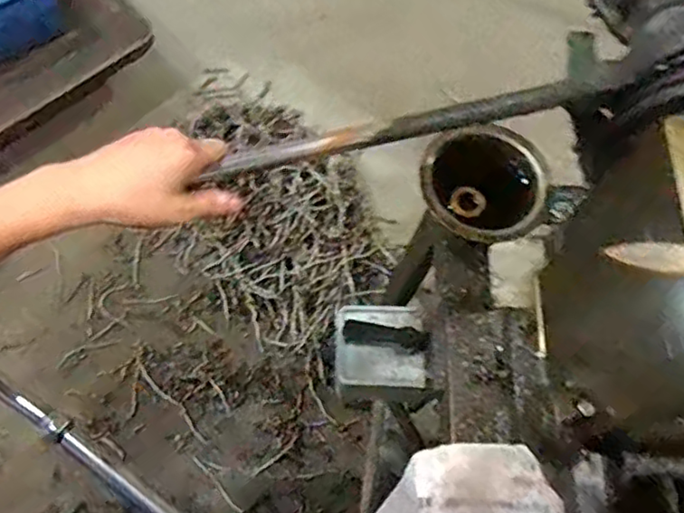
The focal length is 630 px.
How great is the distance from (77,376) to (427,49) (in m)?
1.481

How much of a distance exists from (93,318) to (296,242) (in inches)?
18.41

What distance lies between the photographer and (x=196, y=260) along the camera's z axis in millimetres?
1392

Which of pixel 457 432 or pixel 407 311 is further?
pixel 407 311

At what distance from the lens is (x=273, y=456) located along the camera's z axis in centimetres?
126.3

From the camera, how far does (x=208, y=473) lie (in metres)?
1.240

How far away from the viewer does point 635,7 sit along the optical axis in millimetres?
542

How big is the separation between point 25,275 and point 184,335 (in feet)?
1.217

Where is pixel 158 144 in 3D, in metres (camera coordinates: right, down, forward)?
(-0.129, -0.079, 0.436)

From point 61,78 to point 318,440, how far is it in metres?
0.918

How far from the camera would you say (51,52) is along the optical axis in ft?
4.237

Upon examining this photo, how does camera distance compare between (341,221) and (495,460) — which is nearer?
(495,460)

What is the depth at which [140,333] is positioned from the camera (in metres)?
1.319

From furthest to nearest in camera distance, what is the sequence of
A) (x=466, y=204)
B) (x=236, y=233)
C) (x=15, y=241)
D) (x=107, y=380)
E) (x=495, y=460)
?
(x=236, y=233) > (x=107, y=380) > (x=466, y=204) > (x=495, y=460) > (x=15, y=241)

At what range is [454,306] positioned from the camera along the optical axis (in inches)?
26.34

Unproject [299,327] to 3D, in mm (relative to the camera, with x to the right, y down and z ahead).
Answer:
(-89, 149, 1327)

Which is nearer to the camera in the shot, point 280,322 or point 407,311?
point 407,311

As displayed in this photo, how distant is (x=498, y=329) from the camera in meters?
0.648

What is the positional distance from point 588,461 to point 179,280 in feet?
3.434

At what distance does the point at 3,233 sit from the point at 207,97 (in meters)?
1.294

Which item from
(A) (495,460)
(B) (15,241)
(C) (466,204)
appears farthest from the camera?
(C) (466,204)

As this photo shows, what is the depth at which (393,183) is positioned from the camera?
1619 millimetres

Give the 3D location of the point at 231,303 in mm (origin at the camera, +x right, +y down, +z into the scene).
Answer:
(-240, 102, 1354)
